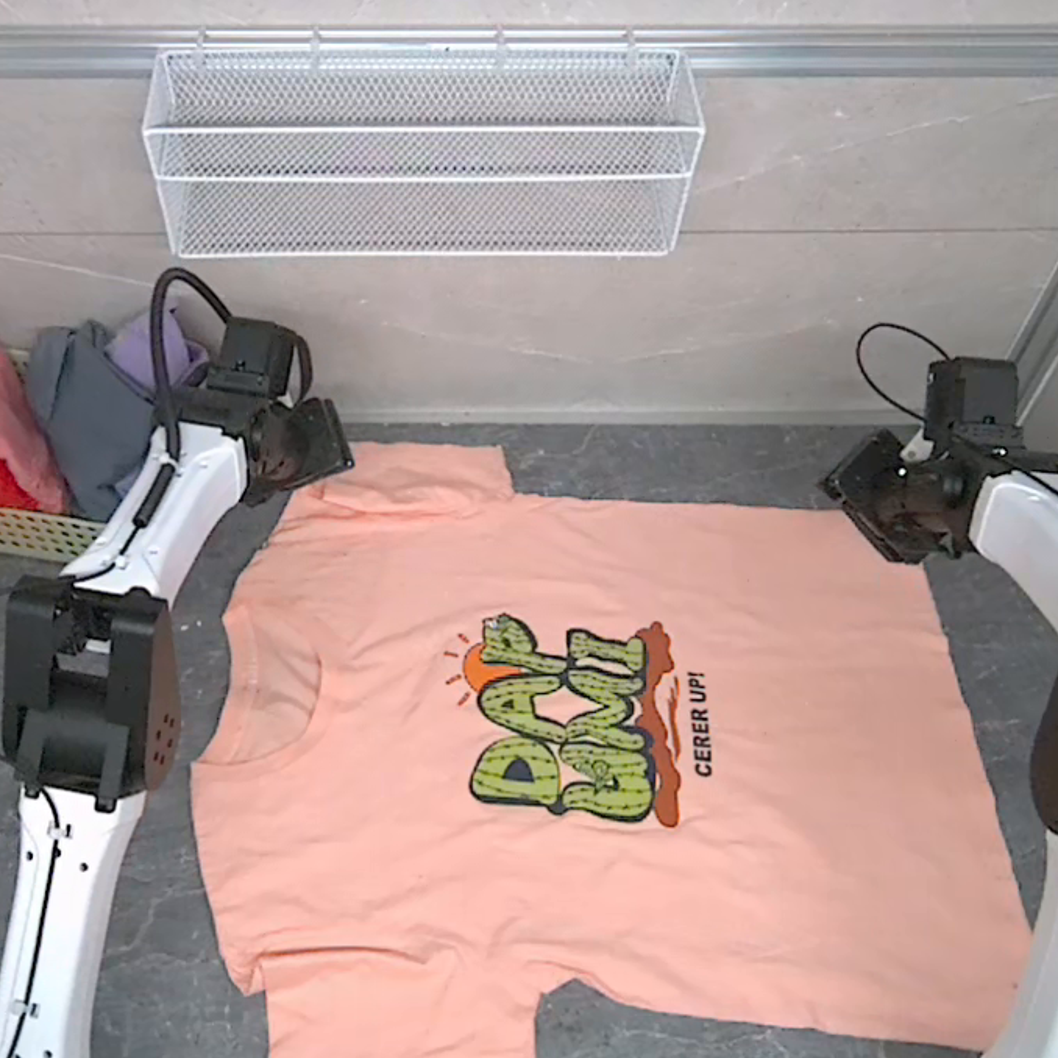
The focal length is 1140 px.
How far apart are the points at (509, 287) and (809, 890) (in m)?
0.611
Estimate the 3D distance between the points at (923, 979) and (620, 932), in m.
0.226
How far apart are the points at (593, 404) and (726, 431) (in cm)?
14.5
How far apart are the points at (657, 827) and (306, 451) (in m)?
0.432
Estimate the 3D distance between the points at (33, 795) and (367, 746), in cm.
37.0
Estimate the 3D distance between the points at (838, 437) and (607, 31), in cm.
52.2
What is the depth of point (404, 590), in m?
1.097
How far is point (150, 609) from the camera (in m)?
0.661
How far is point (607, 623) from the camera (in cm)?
106.3
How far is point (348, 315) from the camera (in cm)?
115.6
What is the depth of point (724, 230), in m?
1.074
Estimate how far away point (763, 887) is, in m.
0.905
